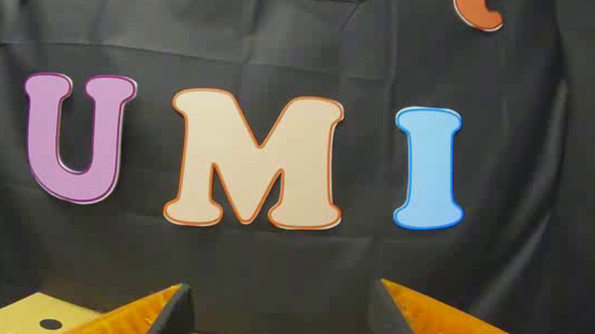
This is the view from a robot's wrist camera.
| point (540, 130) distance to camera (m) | 0.71 |
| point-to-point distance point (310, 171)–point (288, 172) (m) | 0.04 |
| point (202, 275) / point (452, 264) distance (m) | 0.54 |
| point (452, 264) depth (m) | 0.72 |
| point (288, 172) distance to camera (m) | 0.67 |
